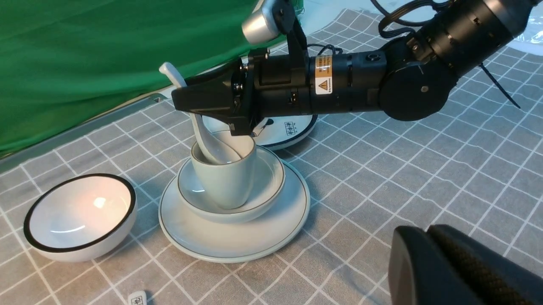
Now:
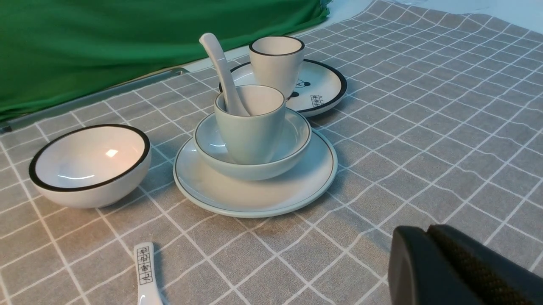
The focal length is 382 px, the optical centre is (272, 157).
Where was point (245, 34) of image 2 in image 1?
[220, 54]
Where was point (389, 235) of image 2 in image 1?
[356, 270]
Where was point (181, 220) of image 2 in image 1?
[169, 266]
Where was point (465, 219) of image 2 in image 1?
hidden
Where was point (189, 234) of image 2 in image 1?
[177, 280]
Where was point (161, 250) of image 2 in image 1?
[153, 297]
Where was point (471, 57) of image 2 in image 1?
hidden
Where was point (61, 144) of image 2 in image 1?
[50, 198]
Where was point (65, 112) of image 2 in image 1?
[49, 151]
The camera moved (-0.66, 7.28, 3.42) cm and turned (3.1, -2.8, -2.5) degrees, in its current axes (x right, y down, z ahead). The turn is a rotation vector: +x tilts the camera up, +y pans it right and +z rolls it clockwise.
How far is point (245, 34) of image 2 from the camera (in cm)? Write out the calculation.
Match in image 1: (220, 54)
Lens distortion: small
Without the rotation = (220, 54) rotated by (-3.1, 2.8, 2.5) degrees = (243, 75)
Disparity in y = 75 - 34 = 41 px
Pixels from centre = 75 - 157 = -82 px
Depth = (focal length × move down - pixels from centre × move ahead) / disparity = (382 × 7.28 - (-82) × 3.42) / 41 = (2780.96 - (-280.44)) / 41 = 3061.4 / 41 = 74.7 cm
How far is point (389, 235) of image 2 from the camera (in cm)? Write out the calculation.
Match in image 1: (356, 270)
Lens distortion: small
Without the rotation = (356, 270) rotated by (-3.1, 2.8, 2.5) degrees = (372, 298)
Disparity in y = 298 - 235 = 63 px
Pixels from centre = 298 - 157 = 141 px
Depth = (focal length × move down - pixels from centre × move ahead) / disparity = (382 × 7.28 - 141 × 3.42) / 63 = (2780.96 - 482.22) / 63 = 2298.74 / 63 = 36.5 cm
